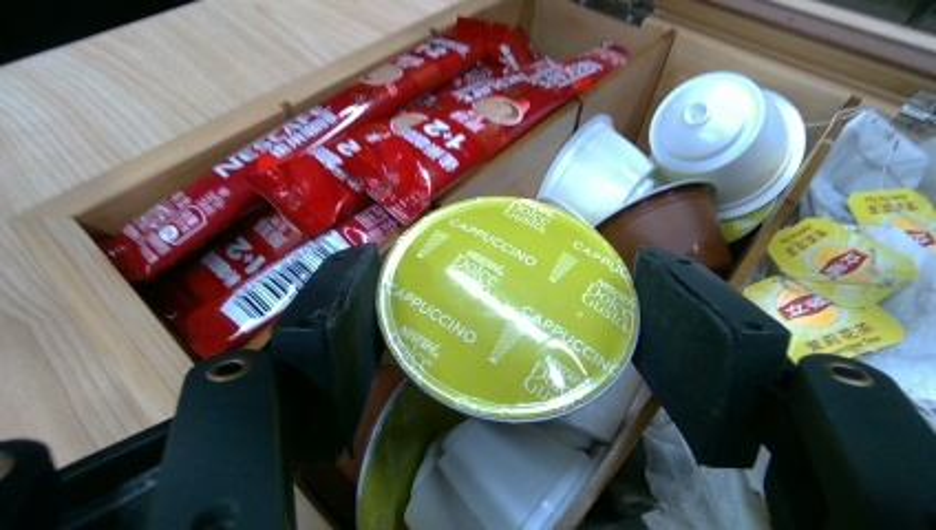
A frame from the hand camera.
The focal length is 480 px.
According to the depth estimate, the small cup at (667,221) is 14.9 cm from the camera.
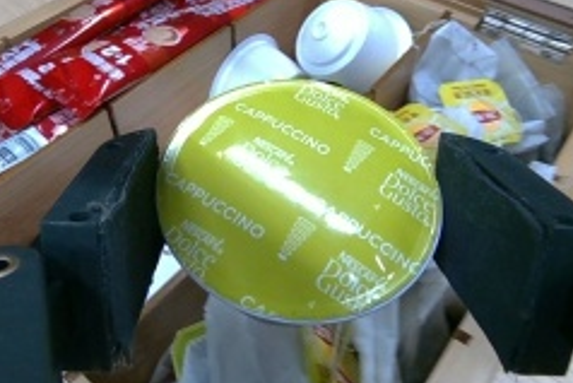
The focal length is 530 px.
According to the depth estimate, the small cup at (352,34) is 22.2 cm from the camera.
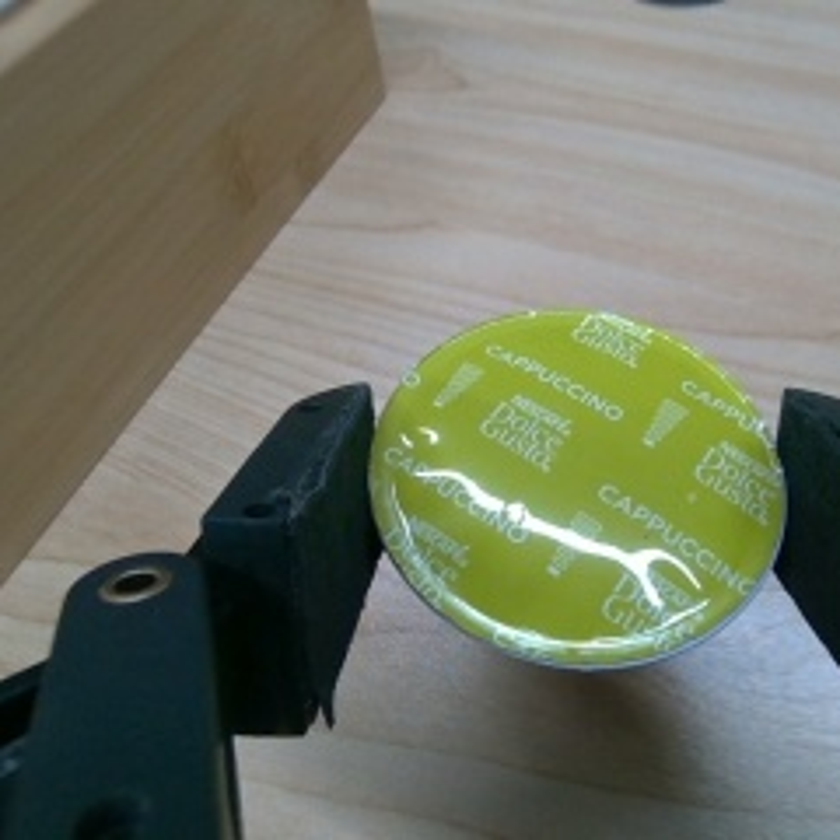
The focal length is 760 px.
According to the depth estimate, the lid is 8.2 cm from the camera.
